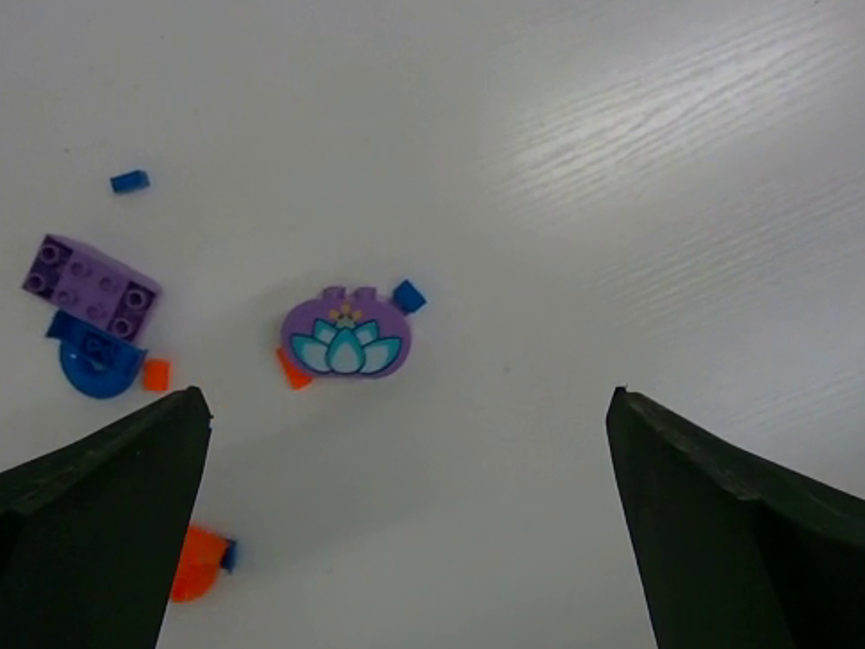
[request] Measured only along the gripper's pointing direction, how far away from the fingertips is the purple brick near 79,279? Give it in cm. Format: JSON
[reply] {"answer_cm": 15.8}
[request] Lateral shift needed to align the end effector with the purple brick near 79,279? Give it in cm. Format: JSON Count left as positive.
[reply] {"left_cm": 17.0}
